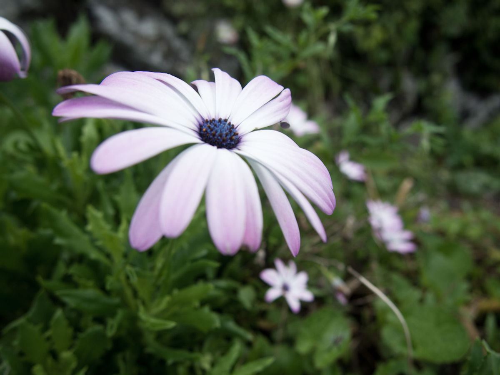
Prompt: am i right that the purple-tinged petal at (142, 96) is further from camera than the green leaf at (70, 234)
(A) No
(B) Yes
Response: A

Prompt: Judging from the image, how far is the flower center disc at (219, 133) from the purple-tinged petal at (142, 96) in cm? No need to be exact.
Response: 2 centimetres.

Prompt: What's the distance to the white petal at (135, 147) from the camera position?
(A) 5 centimetres
(B) 11 centimetres
(C) 44 centimetres
(D) 22 centimetres
Response: B

Prompt: Tell me the distance from the viewpoint to the flower center disc at (219, 133).
(A) 4 centimetres
(B) 13 centimetres
(C) 7 centimetres
Response: B

Prompt: Need depth of the surface at (449, 294) from the camera.
(A) 18 centimetres
(B) 26 centimetres
Response: B

Prompt: Can you estimate how far the surface at (222, 181) is from the green leaf at (70, 234)?
(A) 10 centimetres
(B) 6 centimetres
(C) 4 centimetres
Response: A

Prompt: Range to the surface at (227, 198)?
(A) 16 centimetres
(B) 11 centimetres
Response: B

